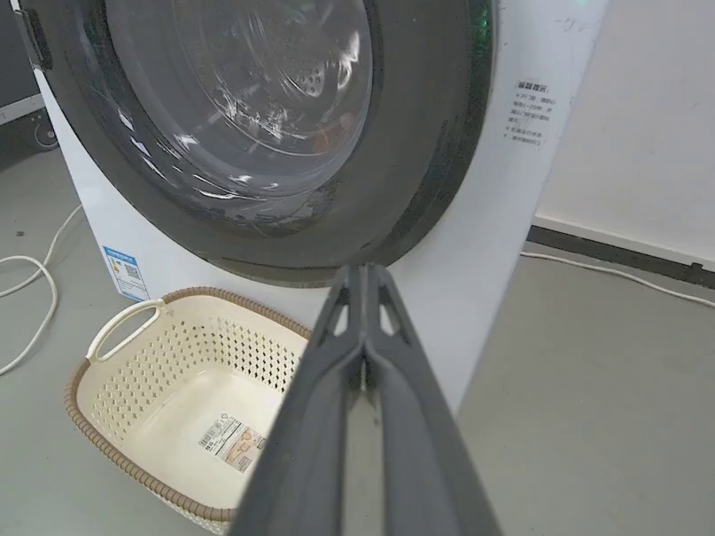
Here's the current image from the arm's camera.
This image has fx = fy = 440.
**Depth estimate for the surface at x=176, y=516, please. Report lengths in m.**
Estimated at 0.530 metres.

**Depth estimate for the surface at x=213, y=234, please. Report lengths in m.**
Estimated at 0.501 metres.

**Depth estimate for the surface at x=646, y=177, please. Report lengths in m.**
Estimated at 0.816 metres.

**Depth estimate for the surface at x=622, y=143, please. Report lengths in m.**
Estimated at 0.797 metres.

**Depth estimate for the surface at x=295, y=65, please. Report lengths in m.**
Estimated at 0.418 metres.

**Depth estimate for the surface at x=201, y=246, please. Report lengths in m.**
Estimated at 0.524 metres.

